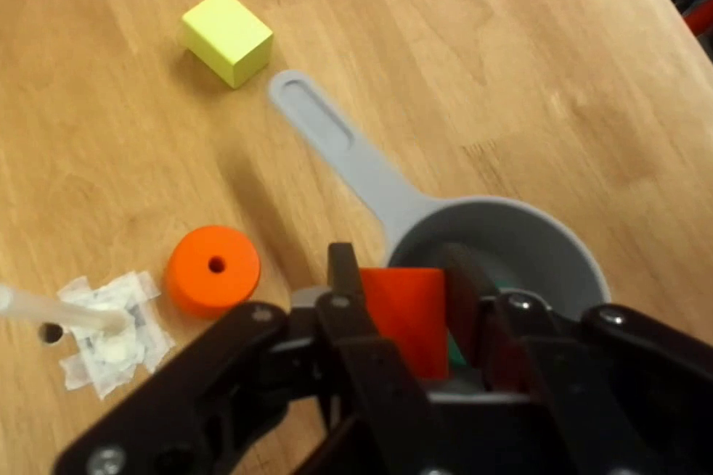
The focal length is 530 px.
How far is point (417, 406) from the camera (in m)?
0.085
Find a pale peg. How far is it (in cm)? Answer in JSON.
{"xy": [65, 313], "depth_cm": 16.3}
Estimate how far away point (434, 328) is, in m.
0.157
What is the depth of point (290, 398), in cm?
12.2
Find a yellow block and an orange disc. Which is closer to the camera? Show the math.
Yellow block: pixel (226, 32), depth ≈ 25.0 cm
Orange disc: pixel (210, 282), depth ≈ 21.6 cm
Compare the depths: 21.6 < 25.0
Answer: orange disc
